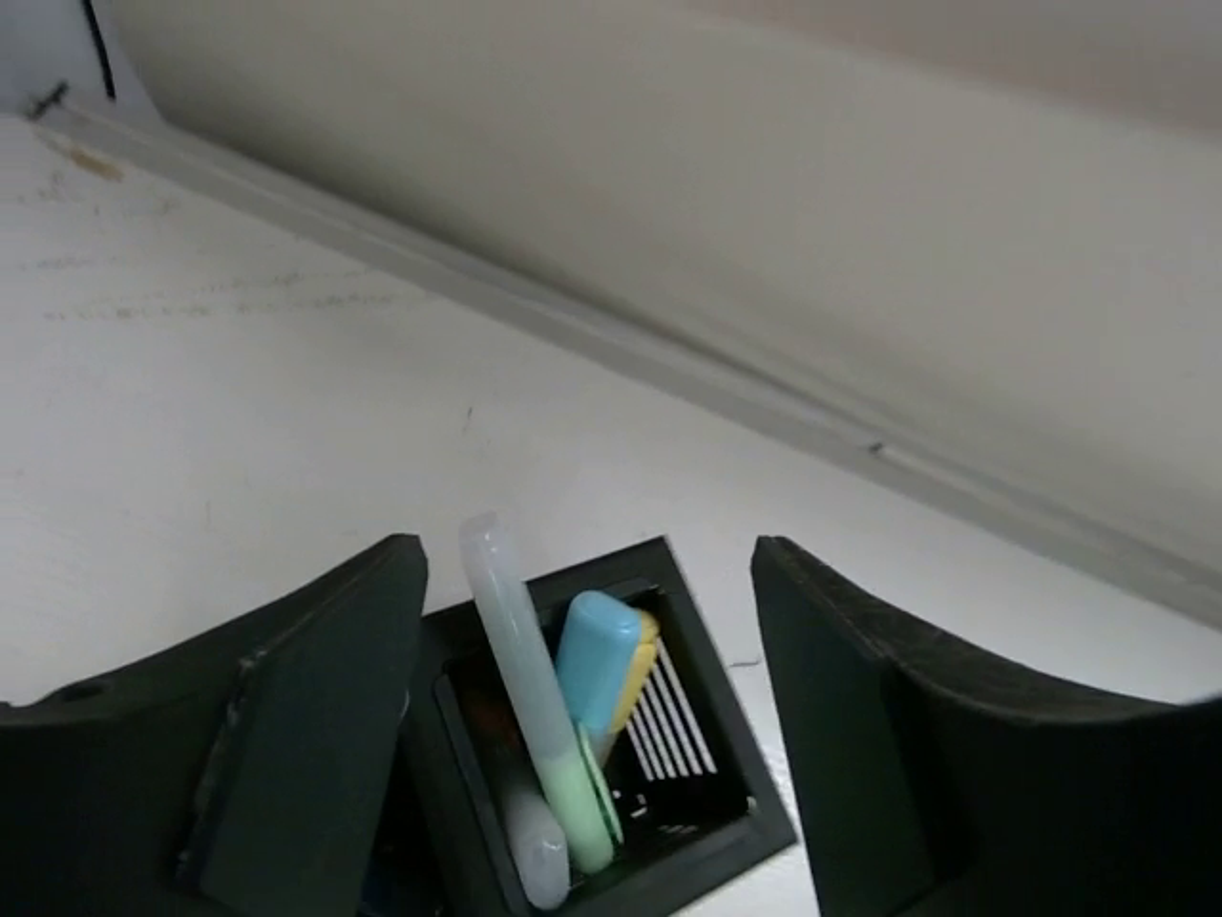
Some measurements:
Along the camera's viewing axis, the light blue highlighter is nine inches out.
